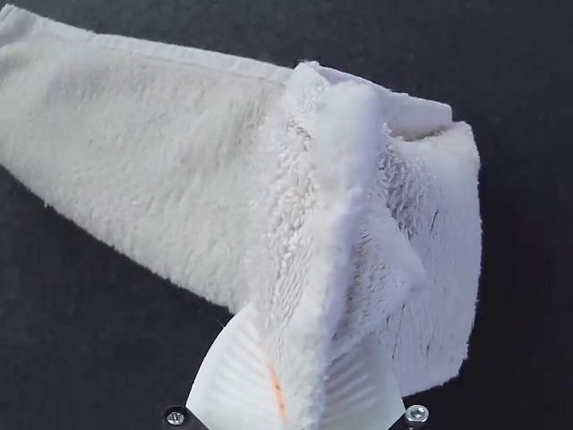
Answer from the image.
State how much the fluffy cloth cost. Can't tell from the photo.
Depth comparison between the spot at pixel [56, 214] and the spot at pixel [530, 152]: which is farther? spot at pixel [56, 214]
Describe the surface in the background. It is a plain, dark, nearly black surface.
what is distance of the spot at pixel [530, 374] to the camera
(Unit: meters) 0.166
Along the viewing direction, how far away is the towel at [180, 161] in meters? 0.224
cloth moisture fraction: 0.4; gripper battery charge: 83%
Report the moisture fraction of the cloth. 0.4
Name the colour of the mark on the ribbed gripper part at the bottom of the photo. The mark is orange.
